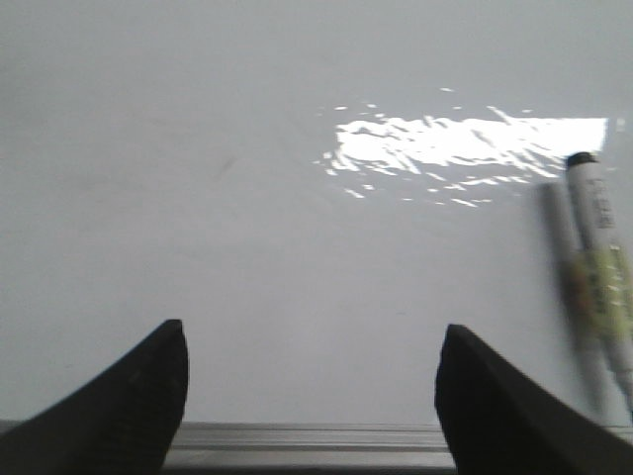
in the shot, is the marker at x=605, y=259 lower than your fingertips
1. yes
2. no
2
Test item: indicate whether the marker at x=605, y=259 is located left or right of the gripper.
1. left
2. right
2
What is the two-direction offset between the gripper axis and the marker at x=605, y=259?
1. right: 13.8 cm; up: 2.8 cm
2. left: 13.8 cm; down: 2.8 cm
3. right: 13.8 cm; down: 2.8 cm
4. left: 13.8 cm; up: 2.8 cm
3
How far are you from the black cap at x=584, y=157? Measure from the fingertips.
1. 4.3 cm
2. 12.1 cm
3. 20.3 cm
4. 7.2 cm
3
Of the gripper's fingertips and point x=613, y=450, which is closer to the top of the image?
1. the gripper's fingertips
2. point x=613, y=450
1
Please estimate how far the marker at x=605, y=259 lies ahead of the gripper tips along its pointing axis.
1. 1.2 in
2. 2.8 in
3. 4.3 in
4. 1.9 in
3
